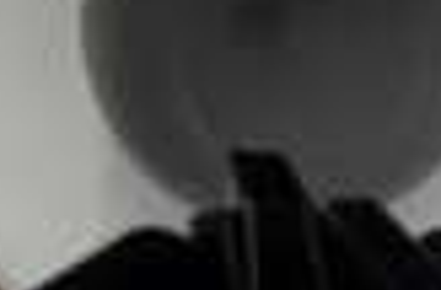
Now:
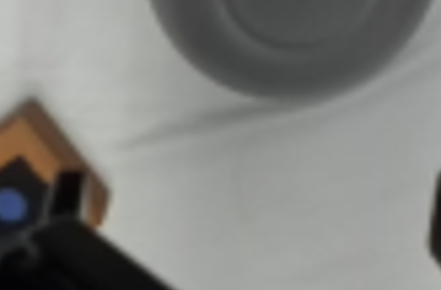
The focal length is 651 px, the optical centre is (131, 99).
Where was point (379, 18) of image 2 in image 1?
[428, 110]
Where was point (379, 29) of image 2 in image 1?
[428, 125]
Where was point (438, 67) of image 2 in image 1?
out of view
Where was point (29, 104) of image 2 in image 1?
out of view
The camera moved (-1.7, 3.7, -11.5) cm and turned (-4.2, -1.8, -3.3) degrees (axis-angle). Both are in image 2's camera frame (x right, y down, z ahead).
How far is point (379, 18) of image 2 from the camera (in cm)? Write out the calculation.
Same point in image 1: (428, 110)
Lens distortion: small
Without the rotation = (428, 110) rotated by (4.2, 1.8, 3.3) degrees = (453, 80)
Shift in x = 453 − 379 = 74 px
Pixels from centre = 453 − 131 = 322 px
Depth = (focal length × move right − pixels from centre × move ahead) ÷ shift = (651 × (-1.7) − 322 × (-11.5)) ÷ 74 = (-1106.7 − (-3703)) ÷ 74 = 2596.3 ÷ 74 = 35.1 cm
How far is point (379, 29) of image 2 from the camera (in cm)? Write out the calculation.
Same point in image 1: (428, 125)
Lens distortion: small
Without the rotation = (428, 125) rotated by (4.2, 1.8, 3.3) degrees = (452, 95)
Shift in x = 452 − 379 = 73 px
Pixels from centre = 452 − 131 = 321 px
Depth = (focal length × move right − pixels from centre × move ahead) ÷ shift = (651 × (-1.7) − 321 × (-11.5)) ÷ 73 = (-1106.7 − (-3691.5)) ÷ 73 = 2584.8 ÷ 73 = 35.4 cm
